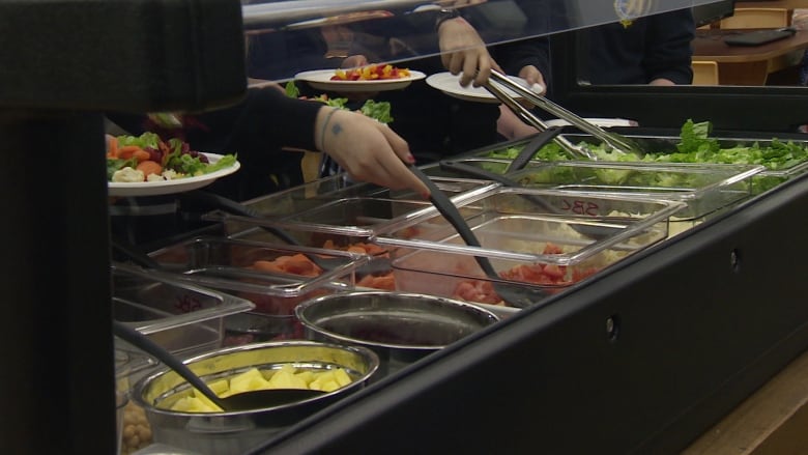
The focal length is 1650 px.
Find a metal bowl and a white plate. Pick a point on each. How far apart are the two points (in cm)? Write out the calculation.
Metal bowl: pixel (391, 322), depth ≈ 156.8 cm
White plate: pixel (172, 183), depth ≈ 195.6 cm
Gap across the image ≈ 29.7 cm
Depth gap = 195.6 - 156.8 = 38.8 cm
Straight-line distance = √(gap across the image² + depth gap²) = √(29.7² + 38.8²) = 48.9 cm
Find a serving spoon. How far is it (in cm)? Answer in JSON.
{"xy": [203, 389], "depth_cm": 137.1}
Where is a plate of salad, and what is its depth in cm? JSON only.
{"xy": [161, 166], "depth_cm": 209.6}
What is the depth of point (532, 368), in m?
1.446
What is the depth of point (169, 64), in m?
1.065
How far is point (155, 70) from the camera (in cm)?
106.4
